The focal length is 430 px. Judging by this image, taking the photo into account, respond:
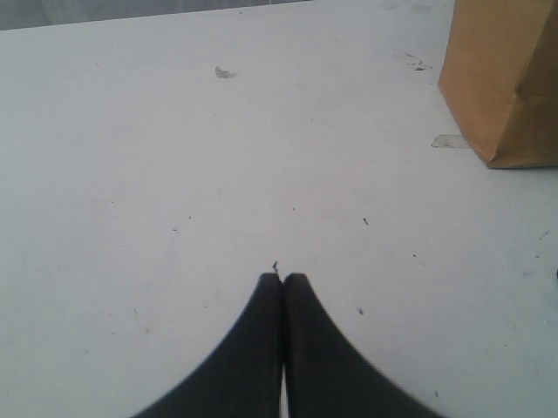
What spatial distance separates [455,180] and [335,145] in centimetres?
10.5

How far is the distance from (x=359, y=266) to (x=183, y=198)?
0.149 metres

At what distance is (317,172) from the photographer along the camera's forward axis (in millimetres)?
361

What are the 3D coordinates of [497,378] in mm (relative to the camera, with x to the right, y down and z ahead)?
(116, 100, 229)

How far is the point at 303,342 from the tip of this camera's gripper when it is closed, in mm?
39

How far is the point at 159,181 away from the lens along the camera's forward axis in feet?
1.185

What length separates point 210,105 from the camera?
44.9cm

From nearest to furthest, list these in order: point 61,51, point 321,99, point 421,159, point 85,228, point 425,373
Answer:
point 425,373, point 85,228, point 421,159, point 321,99, point 61,51

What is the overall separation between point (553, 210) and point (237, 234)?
0.769 feet

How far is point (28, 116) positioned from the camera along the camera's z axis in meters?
0.448

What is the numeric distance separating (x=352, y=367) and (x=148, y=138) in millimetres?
370

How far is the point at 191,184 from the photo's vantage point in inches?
14.04

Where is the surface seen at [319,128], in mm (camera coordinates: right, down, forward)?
(40, -59, 411)

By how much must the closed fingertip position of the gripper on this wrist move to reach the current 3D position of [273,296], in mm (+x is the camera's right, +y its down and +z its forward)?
(-3, -7, -20)

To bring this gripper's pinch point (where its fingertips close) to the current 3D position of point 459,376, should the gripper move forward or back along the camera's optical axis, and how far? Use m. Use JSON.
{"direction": "forward", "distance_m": 0.111}

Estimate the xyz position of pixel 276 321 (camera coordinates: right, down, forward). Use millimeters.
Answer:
(0, 28, 90)

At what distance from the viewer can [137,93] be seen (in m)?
0.474

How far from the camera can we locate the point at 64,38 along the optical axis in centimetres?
59.5

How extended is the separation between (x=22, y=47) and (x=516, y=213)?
61.8 centimetres

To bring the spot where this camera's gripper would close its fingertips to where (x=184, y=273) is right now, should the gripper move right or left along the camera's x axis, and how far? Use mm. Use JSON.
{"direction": "left", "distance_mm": 64}

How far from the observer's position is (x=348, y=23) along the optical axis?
23.60 inches

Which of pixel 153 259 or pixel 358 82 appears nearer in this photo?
pixel 153 259

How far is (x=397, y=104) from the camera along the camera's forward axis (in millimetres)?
438

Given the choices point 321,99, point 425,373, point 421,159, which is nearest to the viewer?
point 425,373

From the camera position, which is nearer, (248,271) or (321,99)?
(248,271)

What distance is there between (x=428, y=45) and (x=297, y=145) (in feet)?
0.864

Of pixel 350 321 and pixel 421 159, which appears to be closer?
pixel 350 321
